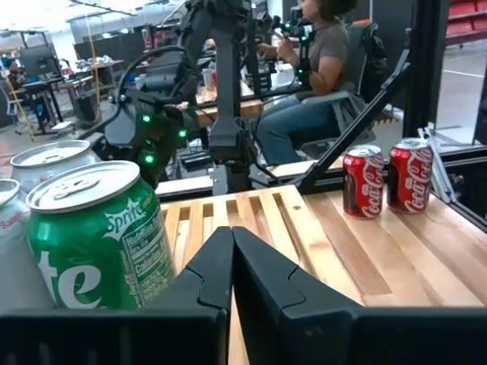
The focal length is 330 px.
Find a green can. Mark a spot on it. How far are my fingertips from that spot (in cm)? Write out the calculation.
Where the fingertips would meet: at (233, 242), depth ≈ 11.0 cm
Green can: at (97, 236), depth ≈ 13.9 cm
Ahead = object depth − fingertip depth = 13.9 − 11.0 = 2.9 cm
Right of the fingertips ≈ -5.5 cm
Down from the fingertips ≈ 0.3 cm
Straight-line distance = √(ahead² + right² + down²) = √(2.9² + (-5.5)² + 0.3²) = 6.2 cm
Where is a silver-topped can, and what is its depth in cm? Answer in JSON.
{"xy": [51, 158], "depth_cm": 22.2}
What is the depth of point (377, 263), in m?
0.487
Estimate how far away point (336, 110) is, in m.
1.654
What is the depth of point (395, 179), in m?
0.570
